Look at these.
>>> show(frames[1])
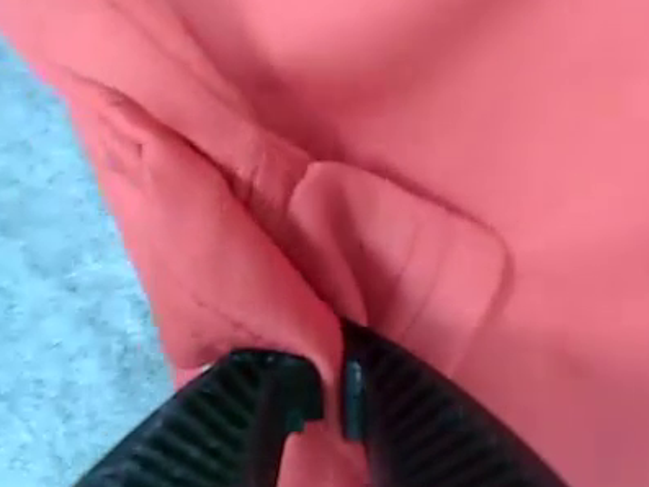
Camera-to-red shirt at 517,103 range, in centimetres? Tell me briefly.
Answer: The depth is 11.9 centimeters.
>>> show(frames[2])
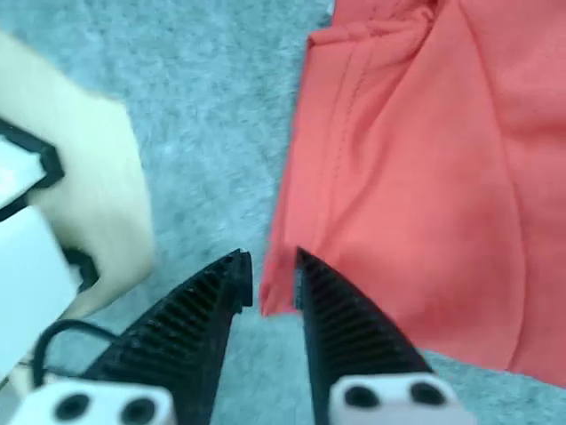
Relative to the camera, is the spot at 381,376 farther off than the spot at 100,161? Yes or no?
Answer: No
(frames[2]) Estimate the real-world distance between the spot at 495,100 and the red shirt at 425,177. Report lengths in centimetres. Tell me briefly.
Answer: roughly 3.3 centimeters
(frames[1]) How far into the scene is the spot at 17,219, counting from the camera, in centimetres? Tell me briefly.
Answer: Somewhere near 15.3 centimeters.
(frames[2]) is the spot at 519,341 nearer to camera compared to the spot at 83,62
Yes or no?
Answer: No
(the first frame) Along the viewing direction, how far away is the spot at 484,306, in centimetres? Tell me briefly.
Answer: I'd estimate 13.6 centimeters.
